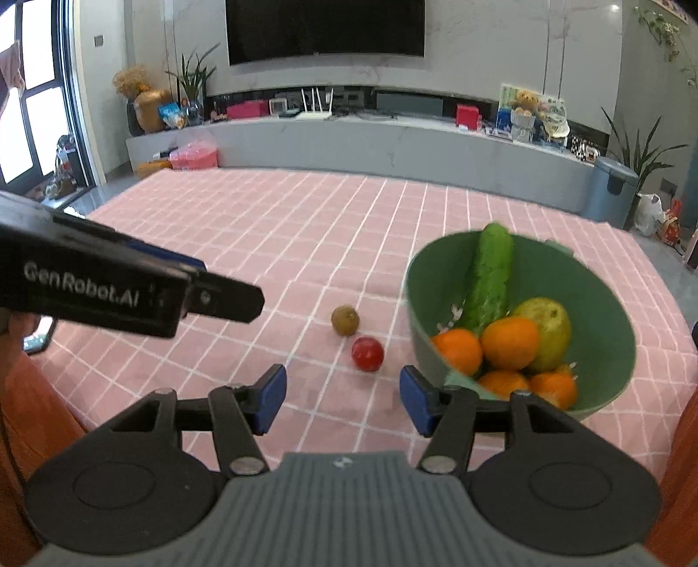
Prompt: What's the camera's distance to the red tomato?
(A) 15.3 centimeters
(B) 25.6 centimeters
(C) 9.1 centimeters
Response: B

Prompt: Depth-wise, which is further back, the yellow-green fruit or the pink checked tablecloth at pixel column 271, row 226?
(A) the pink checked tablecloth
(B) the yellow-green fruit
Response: A

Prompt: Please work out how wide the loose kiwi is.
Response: 2.6 centimeters.

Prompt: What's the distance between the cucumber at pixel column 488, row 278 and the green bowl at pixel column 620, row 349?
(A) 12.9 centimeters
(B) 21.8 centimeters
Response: A

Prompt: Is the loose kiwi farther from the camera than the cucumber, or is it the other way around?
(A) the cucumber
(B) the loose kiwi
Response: B

